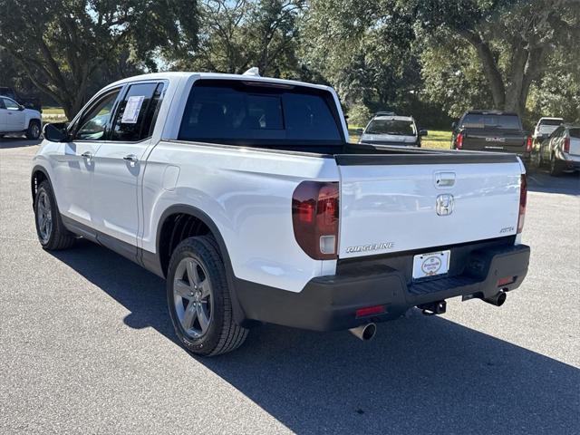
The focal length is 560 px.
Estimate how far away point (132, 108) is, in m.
4.78
